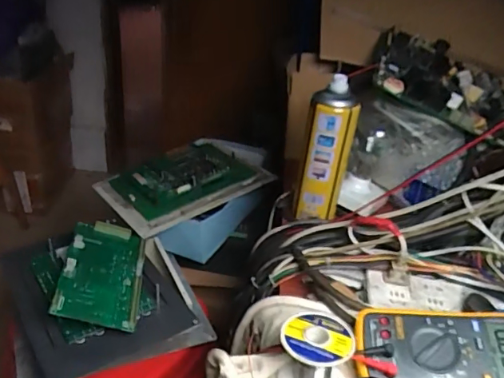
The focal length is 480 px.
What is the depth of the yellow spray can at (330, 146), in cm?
68.6
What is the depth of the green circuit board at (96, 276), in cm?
74.1
